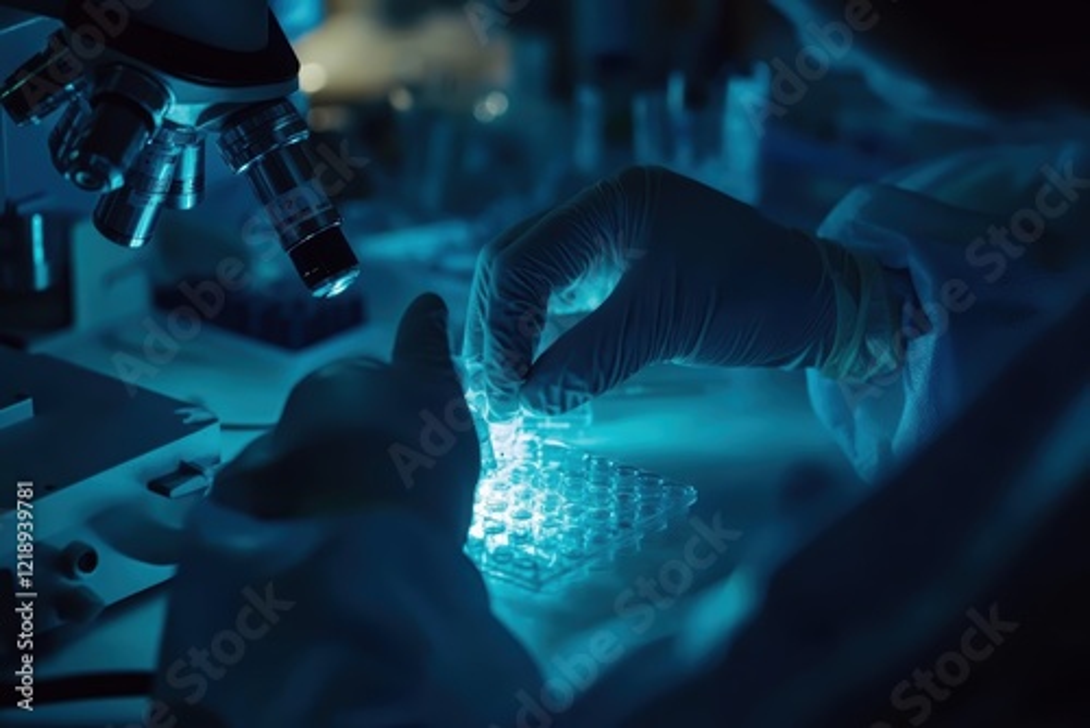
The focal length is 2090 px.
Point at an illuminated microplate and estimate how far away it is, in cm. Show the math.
Position in the image: (563, 511)
Edge pixels: (474, 519), (694, 502)
Size in the image = √((694 − 474)² + (519 − 502)²) = 221 px
Physical size ≈ 9.3 cm
Distance = focal length × physical size / size in the image = 2090 × 9.3 / 221 = 88.0 cm
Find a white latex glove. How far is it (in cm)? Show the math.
Position in the image: (668, 295)
Edge pixels: (471, 299), (881, 290)
Size in the image = √((881 − 471)² + (299 − 290)²) = 410 px
Physical size ≈ 17.7 cm
Distance = focal length × physical size / size in the image = 2090 × 17.7 / 410 = 90.2 cm
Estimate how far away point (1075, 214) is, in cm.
87.5
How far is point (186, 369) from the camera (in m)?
1.082
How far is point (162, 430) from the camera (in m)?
0.881
